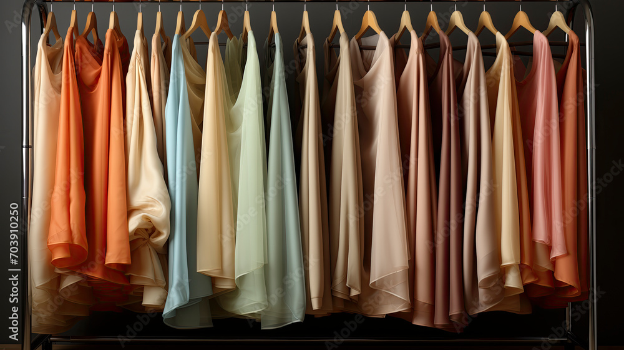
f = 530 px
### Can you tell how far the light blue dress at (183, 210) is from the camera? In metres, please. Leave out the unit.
1.720

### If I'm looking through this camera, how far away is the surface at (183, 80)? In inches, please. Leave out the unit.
70.0

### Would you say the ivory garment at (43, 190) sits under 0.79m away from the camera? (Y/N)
N

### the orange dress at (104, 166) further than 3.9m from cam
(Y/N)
N

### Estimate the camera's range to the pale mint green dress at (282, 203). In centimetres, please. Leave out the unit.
178.0

